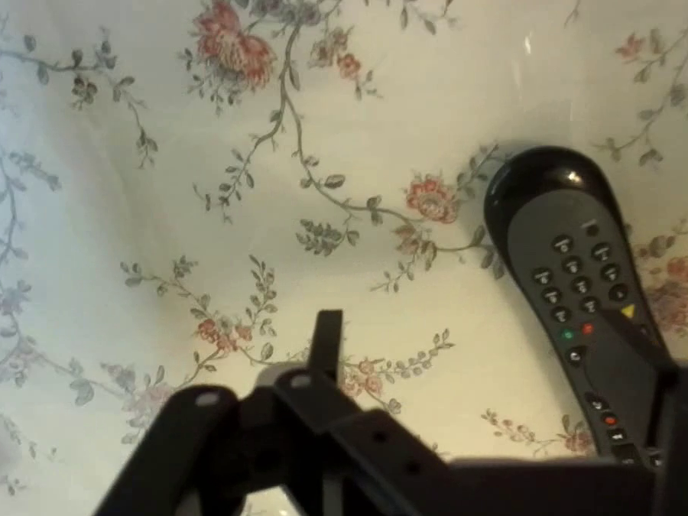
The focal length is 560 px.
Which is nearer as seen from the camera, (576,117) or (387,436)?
(387,436)

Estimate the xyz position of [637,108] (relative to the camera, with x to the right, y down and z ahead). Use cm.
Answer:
(12.0, -6.1, 22.5)

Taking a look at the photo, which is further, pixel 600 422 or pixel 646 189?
pixel 600 422

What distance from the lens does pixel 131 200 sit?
0.926 ft

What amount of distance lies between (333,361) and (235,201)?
161 mm

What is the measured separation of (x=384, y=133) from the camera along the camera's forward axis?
248mm

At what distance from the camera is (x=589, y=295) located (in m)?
0.235

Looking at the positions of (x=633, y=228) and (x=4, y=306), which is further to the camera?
(x=4, y=306)

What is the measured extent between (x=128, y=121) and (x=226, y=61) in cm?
5.7

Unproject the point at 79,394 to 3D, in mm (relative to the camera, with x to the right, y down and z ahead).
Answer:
(-152, 79, 330)

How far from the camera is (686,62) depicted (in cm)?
21.5

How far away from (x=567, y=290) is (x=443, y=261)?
58mm

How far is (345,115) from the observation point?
249mm

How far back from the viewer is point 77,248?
0.965 feet

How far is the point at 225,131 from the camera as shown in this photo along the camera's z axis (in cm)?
26.1

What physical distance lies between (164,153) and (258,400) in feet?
0.598

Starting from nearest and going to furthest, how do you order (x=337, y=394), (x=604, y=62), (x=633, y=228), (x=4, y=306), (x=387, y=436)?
(x=387, y=436), (x=337, y=394), (x=604, y=62), (x=633, y=228), (x=4, y=306)

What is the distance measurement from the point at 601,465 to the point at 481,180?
0.558 feet

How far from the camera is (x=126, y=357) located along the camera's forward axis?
0.317 meters

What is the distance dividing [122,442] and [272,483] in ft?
0.852

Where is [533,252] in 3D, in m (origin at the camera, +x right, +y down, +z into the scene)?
(0.080, -0.002, 0.232)

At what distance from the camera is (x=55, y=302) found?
30.7 centimetres

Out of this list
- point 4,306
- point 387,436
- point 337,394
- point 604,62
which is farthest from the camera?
point 4,306
